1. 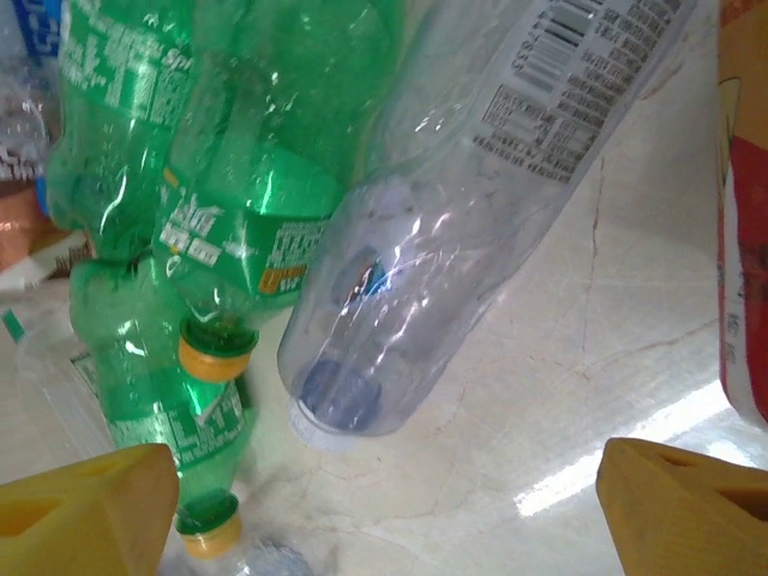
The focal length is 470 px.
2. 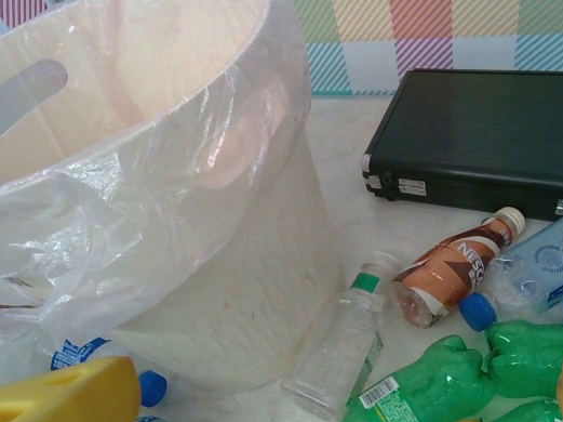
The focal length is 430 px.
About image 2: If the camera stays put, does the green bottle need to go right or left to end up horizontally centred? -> Left
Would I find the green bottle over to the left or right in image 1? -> Left
